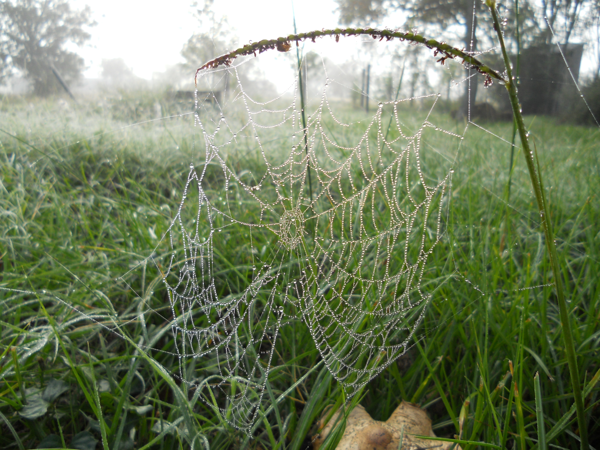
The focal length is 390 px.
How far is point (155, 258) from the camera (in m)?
0.39
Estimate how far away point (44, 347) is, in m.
0.32
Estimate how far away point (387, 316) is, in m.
0.33
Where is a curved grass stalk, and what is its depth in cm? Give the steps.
Position in the image: (338, 33)
Opposite edges: (204, 64), (504, 81)
Span in the image = sqrt((504 - 204)^2 + (81 - 64)^2) = 300 px
Real span: about 14.3 cm
Depth = focal length * real span / span in the image = 390 * 14.3 / 300 = 18.6 cm
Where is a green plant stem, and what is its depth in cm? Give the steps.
Position in the image: (303, 117)
Opposite edges: (294, 16), (312, 200)
Span in the image = sqrt((312 - 294)^2 + (200 - 16)^2) = 185 px
Real span: about 14.5 cm
Depth = focal length * real span / span in the image = 390 * 14.5 / 185 = 30.6 cm
